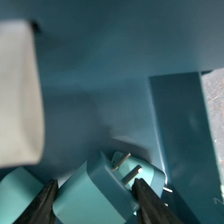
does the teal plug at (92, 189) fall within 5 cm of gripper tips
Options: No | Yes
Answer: Yes
